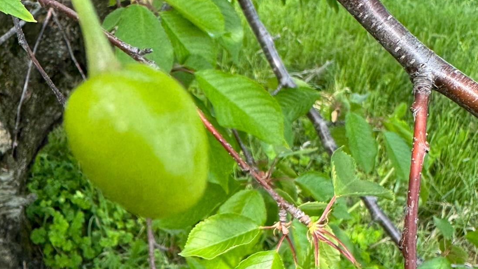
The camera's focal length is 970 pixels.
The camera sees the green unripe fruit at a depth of 9.1 cm.
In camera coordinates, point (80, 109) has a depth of 9.2 cm.
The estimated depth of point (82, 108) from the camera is 9.2 cm.
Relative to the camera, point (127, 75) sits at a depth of 9.2 cm.
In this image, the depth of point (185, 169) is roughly 9.4 cm.
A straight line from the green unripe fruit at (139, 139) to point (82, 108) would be 0.6 cm long.
